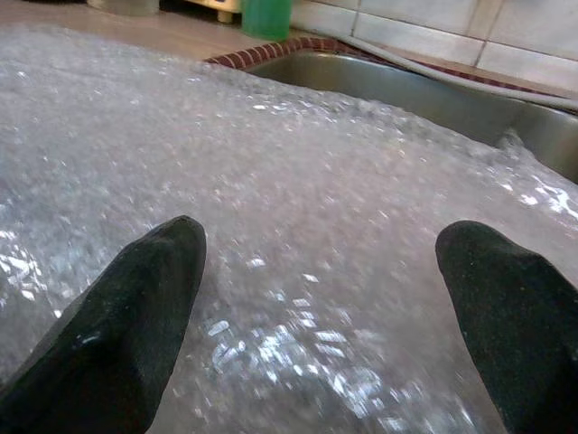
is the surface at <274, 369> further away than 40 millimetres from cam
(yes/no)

yes

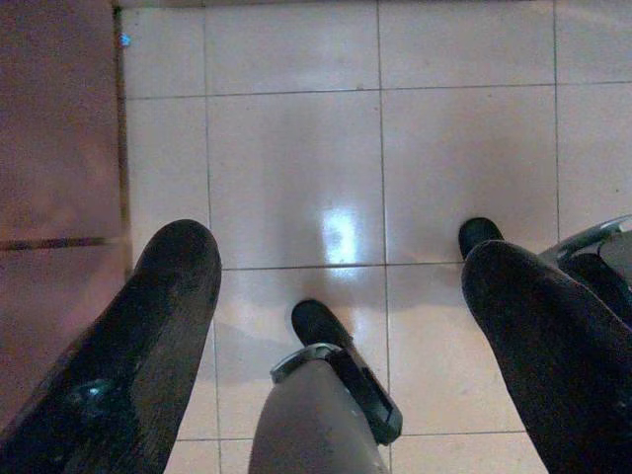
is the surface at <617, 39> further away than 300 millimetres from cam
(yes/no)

yes

